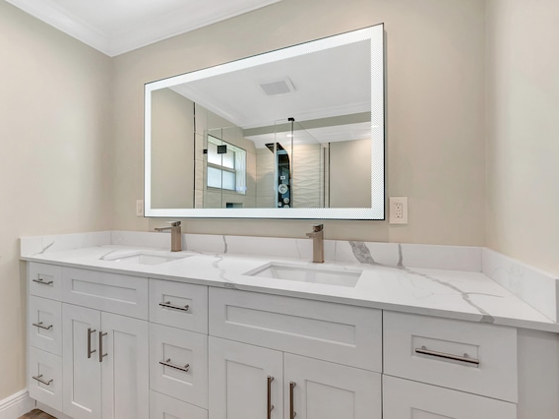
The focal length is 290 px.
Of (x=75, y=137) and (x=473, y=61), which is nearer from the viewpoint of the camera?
(x=473, y=61)

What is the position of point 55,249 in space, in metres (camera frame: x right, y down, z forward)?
(-1.40, 0.25, 1.77)

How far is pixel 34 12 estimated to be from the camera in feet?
5.47

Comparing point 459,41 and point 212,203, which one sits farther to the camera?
point 212,203

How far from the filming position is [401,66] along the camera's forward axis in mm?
1404

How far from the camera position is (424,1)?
1.37m

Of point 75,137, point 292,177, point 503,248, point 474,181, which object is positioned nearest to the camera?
point 503,248

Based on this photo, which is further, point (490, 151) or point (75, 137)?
point (75, 137)

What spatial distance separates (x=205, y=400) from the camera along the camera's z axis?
113 centimetres

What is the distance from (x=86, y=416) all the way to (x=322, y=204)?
1585mm

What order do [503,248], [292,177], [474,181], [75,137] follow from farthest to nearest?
[75,137]
[292,177]
[474,181]
[503,248]

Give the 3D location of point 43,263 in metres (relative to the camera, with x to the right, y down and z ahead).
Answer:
(-1.30, 0.30, 1.56)

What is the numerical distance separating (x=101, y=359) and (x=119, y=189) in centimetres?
122

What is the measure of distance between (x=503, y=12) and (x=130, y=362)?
6.82 ft

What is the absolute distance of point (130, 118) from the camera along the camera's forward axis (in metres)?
2.10

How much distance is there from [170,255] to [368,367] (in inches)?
50.6

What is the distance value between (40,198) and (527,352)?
2.33m

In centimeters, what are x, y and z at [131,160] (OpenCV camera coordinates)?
(-109, -36, 209)

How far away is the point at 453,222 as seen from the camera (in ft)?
4.37

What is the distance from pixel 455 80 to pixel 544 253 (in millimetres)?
849

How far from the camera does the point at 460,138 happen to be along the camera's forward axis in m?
1.31

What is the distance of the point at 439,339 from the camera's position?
2.76 ft

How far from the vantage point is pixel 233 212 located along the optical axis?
68.8 inches
